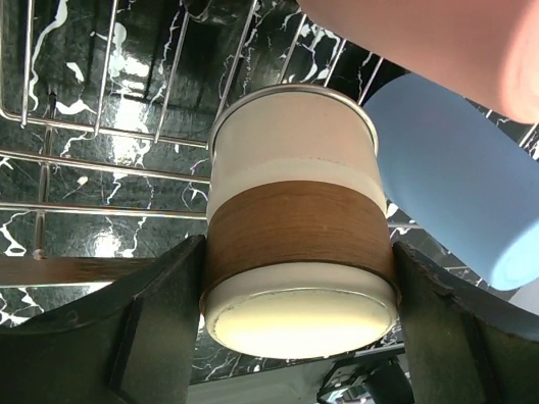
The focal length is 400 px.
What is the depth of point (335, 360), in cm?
55.2
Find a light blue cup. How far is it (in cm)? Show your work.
Pixel: (454, 172)
Opposite edges: (424, 227), (504, 134)
Apparent span = sqrt((504 - 424)^2 + (227 - 134)^2) = 123 px
Actual span ≈ 6.7 cm
Distance = focal length * actual span / apparent span = 400 * 6.7 / 123 = 21.8 cm
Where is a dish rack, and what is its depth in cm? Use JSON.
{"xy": [21, 116], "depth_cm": 18.0}
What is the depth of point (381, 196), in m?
0.14
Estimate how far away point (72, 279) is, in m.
0.14
